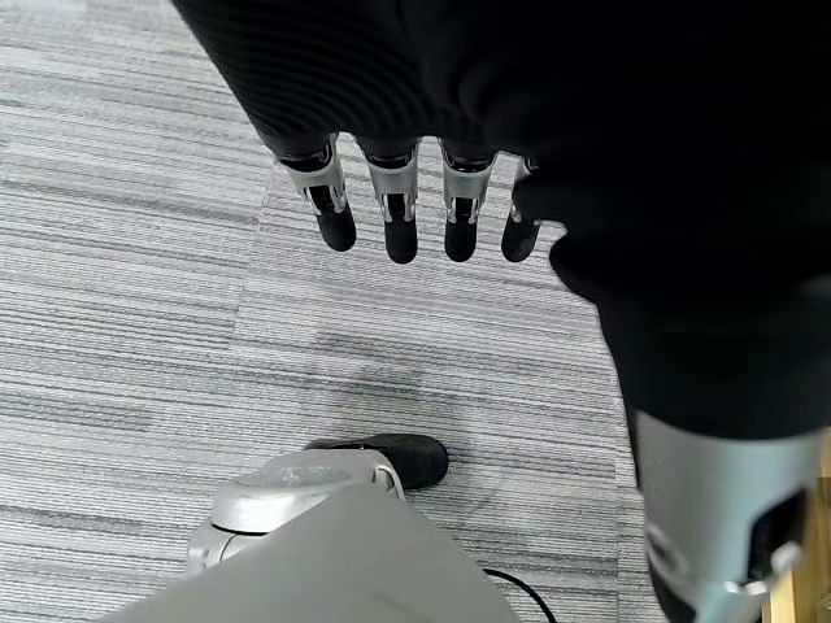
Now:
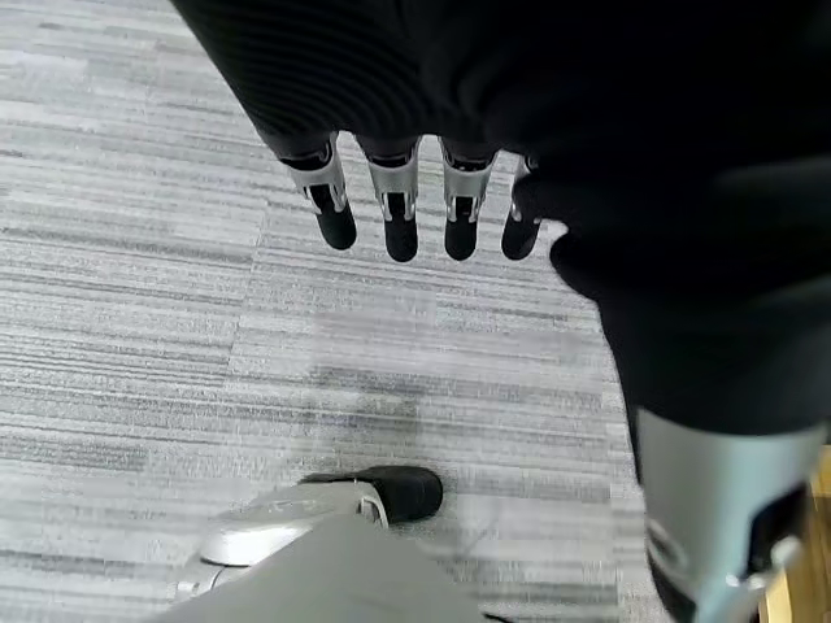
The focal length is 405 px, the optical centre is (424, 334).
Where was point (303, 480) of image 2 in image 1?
[309, 445]
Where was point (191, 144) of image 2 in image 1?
[194, 97]
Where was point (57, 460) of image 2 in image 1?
[63, 418]
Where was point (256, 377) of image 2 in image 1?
[262, 341]
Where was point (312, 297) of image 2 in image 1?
[319, 262]
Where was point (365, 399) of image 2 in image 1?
[372, 367]
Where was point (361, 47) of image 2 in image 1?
on the gripper
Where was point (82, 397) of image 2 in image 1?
[86, 356]
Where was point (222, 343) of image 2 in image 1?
[228, 306]
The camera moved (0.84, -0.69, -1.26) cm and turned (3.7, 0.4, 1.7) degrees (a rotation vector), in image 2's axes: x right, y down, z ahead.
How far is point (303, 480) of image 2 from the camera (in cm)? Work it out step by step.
In image 1: (309, 445)
Lens distortion: small
With the camera's turn undone = (309, 445) rotated by (-3.7, -0.4, -1.7) degrees = (307, 477)
Parallax in x = 307 − 303 = 4 px, too small to triangulate
Estimated depth ≈ 51.5 cm
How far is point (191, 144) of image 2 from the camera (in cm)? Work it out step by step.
In image 1: (194, 97)
Lens distortion: small
With the camera's turn undone = (194, 97) rotated by (-3.7, -0.4, -1.7) degrees = (192, 137)
Parallax in y = 137 − 144 = -7 px, too small to triangulate
Estimated depth ≈ 66.0 cm
